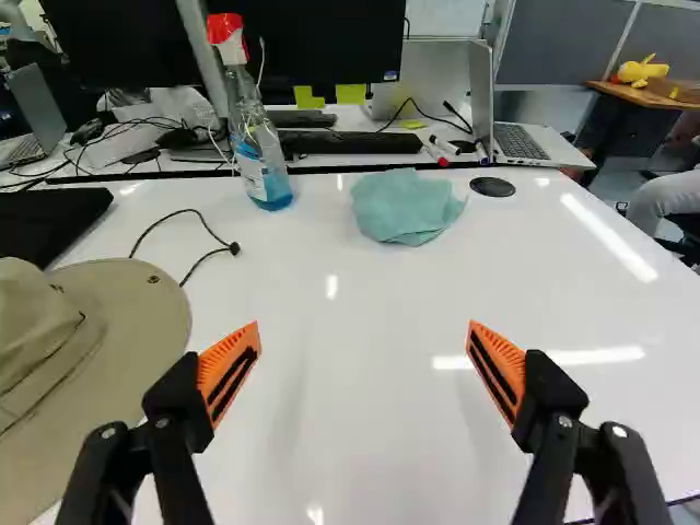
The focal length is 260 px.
Which is nearer to us in this shot, the surface at (x=480, y=408) or the surface at (x=68, y=269)? Reply in plain English.
Answer: That's the surface at (x=480, y=408).
Which is nearer to us in this shot, the surface at (x=511, y=74) or the surface at (x=365, y=352)? Reply in plain English.
Answer: That's the surface at (x=365, y=352).
Which is nearer to us in this shot, the surface at (x=375, y=229) or the surface at (x=330, y=59)? Reply in plain English.
Answer: That's the surface at (x=375, y=229).
